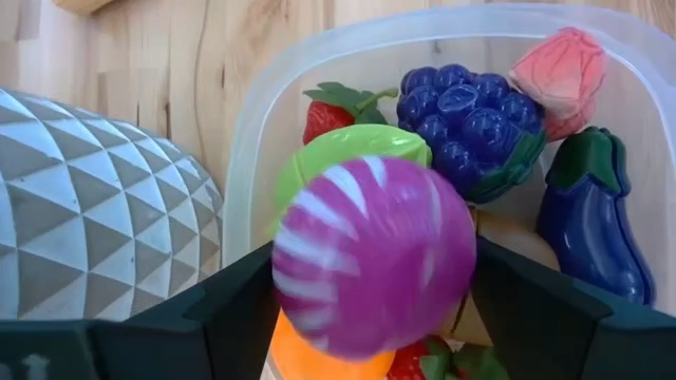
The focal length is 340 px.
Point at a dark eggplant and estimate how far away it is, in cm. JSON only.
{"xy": [592, 215], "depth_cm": 12.2}
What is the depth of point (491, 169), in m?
0.113
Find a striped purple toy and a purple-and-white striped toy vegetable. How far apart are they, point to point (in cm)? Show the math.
Striped purple toy: pixel (316, 263), depth ≈ 7.7 cm
Purple-and-white striped toy vegetable: pixel (372, 253), depth ≈ 7.6 cm
Offset in the image plane ≈ 1.3 cm
Depth offset = 7.7 - 7.6 = 0.1 cm
Distance = √(offset in the image plane² + depth offset²) = √(1.3² + 0.1²) = 1.3 cm
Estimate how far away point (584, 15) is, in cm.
15.5
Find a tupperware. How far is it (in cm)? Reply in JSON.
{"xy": [316, 63], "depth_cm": 18.2}
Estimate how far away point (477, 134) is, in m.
0.113
